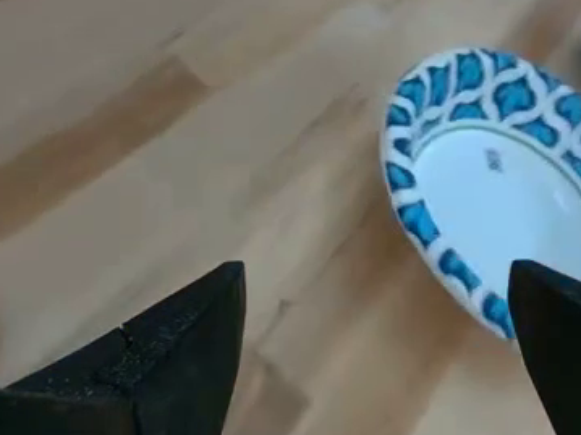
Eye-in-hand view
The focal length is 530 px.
### How distant is point (169, 377) from point (206, 162)?
A) 32 centimetres
B) 20 centimetres
B

### I need to know: is point (18, 272) nearer the camera than point (287, 31) is?
A) No
B) Yes
B

### Depth reading at point (275, 83)?
A) 30 centimetres
B) 64 centimetres
C) 137 centimetres
A

### Tell me the distance from the viewpoint to point (206, 162).
A) 56 centimetres
B) 26 centimetres
B

### closer to camera: point (169, 377) or point (373, 114)?
A) point (373, 114)
B) point (169, 377)
B

### I need the actual distance from point (373, 114) to point (149, 55), not the on-screen one.
A) 19 centimetres
B) 13 centimetres
B

### Point (275, 83) and point (18, 272): distance?
A) 16 centimetres
B) 50 centimetres
C) 29 centimetres
D) 89 centimetres
A

### Depth to point (149, 55), please.
A) 27 centimetres
B) 50 centimetres
A

